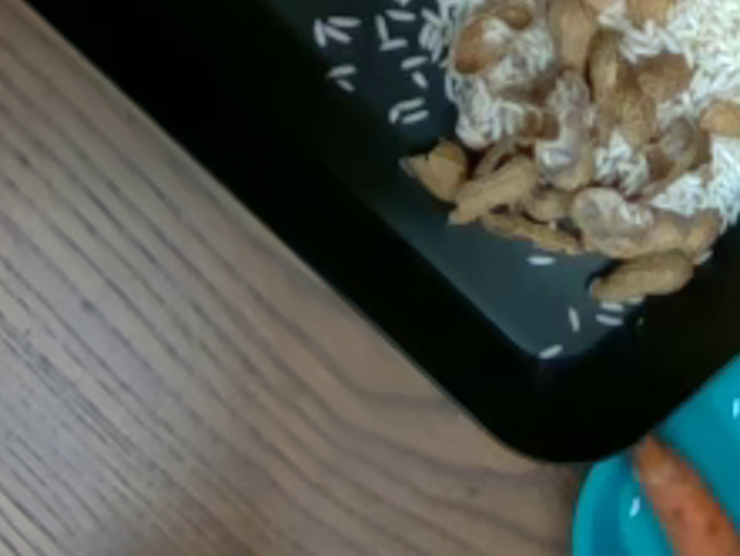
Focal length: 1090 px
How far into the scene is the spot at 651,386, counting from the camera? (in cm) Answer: Its depth is about 26.7 centimeters.
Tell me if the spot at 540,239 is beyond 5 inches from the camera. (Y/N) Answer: Y
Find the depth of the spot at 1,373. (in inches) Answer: 12.2 inches.
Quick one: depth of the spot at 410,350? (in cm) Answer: About 25.6 centimeters.
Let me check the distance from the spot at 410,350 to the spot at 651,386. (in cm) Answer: That's roughly 6.2 centimeters.
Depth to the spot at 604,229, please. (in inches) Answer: I'd say 10.6 inches.
